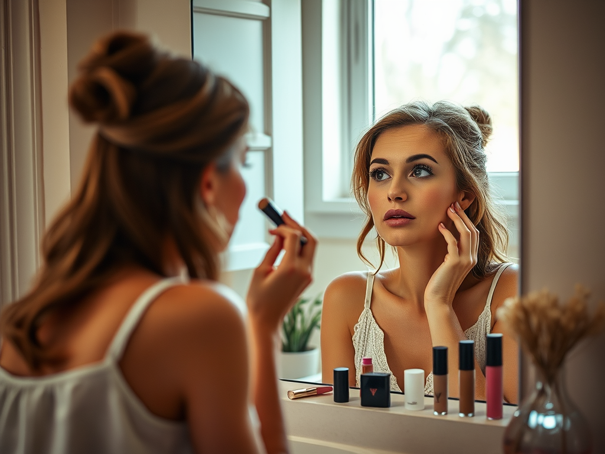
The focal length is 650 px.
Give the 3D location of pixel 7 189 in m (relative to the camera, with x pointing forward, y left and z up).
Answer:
(1.10, 0.50, 0.06)

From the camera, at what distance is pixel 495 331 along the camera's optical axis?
1.00 metres

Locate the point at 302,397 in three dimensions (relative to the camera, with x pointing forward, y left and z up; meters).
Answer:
(0.99, 0.00, -0.26)

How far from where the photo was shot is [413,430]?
891 millimetres

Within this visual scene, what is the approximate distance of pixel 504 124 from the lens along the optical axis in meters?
1.12

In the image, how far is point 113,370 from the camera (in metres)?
0.56

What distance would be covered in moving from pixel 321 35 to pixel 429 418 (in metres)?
0.75

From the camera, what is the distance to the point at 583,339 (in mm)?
771

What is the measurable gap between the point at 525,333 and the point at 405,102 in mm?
709

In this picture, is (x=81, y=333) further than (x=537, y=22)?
No

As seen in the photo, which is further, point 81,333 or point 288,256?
point 288,256

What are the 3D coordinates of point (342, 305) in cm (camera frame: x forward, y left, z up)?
(115, -7, -14)

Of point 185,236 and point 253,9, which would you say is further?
point 253,9

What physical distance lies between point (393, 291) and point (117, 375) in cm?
67

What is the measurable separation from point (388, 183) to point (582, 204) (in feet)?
1.14

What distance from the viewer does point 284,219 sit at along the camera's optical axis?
802 mm

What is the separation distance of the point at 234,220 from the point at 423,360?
0.48 meters

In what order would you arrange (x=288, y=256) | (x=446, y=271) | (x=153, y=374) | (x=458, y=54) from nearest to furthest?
(x=153, y=374)
(x=288, y=256)
(x=446, y=271)
(x=458, y=54)

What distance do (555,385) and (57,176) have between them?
2.82 ft

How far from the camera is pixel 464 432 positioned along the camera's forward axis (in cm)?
86

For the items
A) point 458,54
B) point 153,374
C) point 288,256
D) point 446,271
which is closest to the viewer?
point 153,374

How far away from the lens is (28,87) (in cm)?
109

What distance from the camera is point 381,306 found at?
3.71 feet
